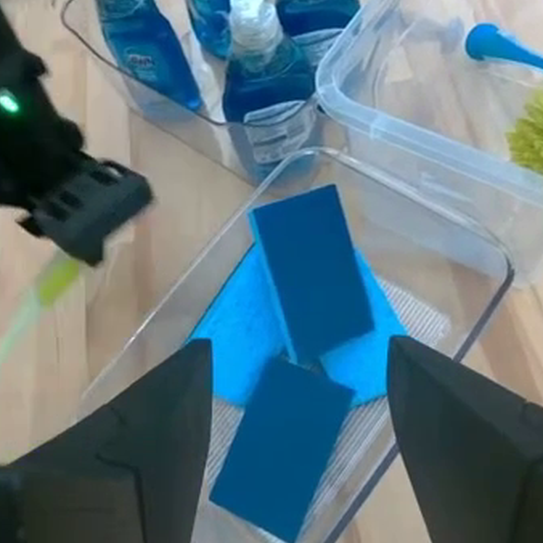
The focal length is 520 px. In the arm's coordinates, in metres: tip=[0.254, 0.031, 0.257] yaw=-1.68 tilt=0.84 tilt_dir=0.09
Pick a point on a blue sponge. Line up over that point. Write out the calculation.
Blue sponge: pixel (296, 412)
Going straight down, the gripper lands at: (356, 474)
Error right in the image: about -0.035 m
Error up in the image: about 0.037 m
Image right, in the arm's axes = (cos(yaw), sin(yaw)) = (cos(-1.68), sin(-1.68)) = (-0.109, -0.994)
Image up, in the arm's axes = (-sin(yaw), cos(yaw)) = (0.994, -0.109)
Move = error right * image right + error up * image up = -0.035 * (-0.109, -0.994) + 0.037 * (0.994, -0.109) = (0.041, 0.031) m
Goal = tip + move = (0.254, 0.031) + (0.041, 0.031) = (0.295, 0.062) m
Length of the move = sqrt(0.041^2 + 0.031^2) = 0.051 m
Lined up before the move (within 0.02 m)? 0.051 >= 0.02, so no
